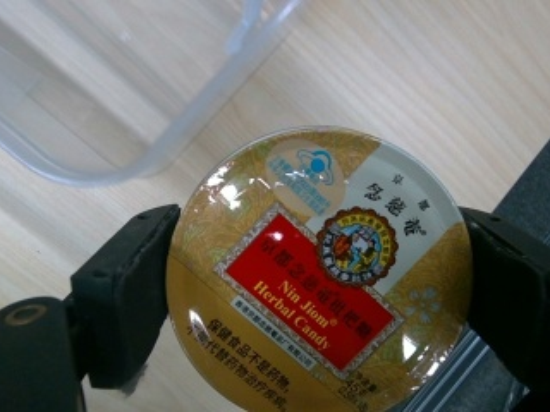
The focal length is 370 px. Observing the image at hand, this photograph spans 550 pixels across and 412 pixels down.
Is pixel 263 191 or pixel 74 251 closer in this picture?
pixel 263 191

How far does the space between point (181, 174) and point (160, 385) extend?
0.471ft

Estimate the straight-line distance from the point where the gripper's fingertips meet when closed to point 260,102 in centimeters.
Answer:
16.4

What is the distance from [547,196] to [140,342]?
1221mm

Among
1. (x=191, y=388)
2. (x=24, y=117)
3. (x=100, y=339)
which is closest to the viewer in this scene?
(x=100, y=339)

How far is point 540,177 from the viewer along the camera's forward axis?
100.2 cm

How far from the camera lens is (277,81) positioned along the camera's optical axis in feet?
0.840

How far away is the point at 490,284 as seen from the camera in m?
0.075

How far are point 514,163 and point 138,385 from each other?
1.060 feet

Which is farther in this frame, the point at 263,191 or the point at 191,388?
the point at 191,388

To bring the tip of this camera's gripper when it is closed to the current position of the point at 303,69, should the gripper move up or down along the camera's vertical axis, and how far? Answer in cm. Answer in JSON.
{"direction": "up", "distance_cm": 10.1}

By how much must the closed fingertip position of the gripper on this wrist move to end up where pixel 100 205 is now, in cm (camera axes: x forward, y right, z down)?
(12.9, -12.3, -0.7)

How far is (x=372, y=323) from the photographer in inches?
2.86

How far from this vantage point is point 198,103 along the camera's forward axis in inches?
9.77

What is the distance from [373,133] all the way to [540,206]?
991mm

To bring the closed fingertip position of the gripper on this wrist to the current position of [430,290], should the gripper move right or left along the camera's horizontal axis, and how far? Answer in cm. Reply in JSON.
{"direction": "right", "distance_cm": 2.0}

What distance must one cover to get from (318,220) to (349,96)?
21.6 centimetres

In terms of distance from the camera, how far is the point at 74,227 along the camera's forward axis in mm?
239

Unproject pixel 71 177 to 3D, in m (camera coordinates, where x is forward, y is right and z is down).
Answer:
(0.237, -0.129, -0.018)

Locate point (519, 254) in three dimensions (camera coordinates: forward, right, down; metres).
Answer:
(0.068, 0.046, 0.009)

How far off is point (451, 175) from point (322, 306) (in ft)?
0.814

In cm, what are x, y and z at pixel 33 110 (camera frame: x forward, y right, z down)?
(23.2, -14.9, -5.9)

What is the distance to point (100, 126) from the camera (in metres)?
0.239

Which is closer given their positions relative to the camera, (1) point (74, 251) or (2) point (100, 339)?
(2) point (100, 339)

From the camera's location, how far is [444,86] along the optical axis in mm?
277

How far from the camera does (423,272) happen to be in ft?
0.236

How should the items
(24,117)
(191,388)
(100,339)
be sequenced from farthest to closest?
(191,388)
(24,117)
(100,339)
